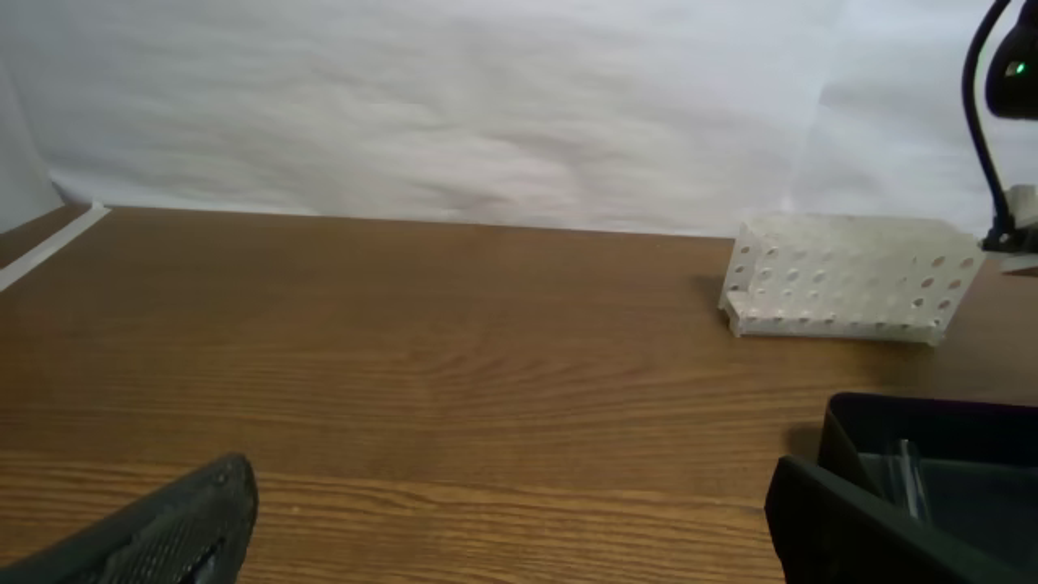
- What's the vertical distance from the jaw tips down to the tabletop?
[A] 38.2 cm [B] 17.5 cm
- [B] 17.5 cm
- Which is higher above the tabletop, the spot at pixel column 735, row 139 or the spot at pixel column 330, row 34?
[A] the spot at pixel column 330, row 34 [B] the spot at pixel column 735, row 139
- [A] the spot at pixel column 330, row 34
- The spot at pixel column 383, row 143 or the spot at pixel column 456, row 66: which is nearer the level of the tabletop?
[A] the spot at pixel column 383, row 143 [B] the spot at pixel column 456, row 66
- [A] the spot at pixel column 383, row 143
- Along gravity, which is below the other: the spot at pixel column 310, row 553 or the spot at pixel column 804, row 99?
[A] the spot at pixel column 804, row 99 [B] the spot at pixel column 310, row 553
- [B] the spot at pixel column 310, row 553
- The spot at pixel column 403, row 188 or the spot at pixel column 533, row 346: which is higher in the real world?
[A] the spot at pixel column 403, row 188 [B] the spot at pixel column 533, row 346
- [A] the spot at pixel column 403, row 188
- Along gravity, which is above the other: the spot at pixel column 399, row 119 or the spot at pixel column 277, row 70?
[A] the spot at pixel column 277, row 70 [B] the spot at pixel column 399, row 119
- [A] the spot at pixel column 277, row 70
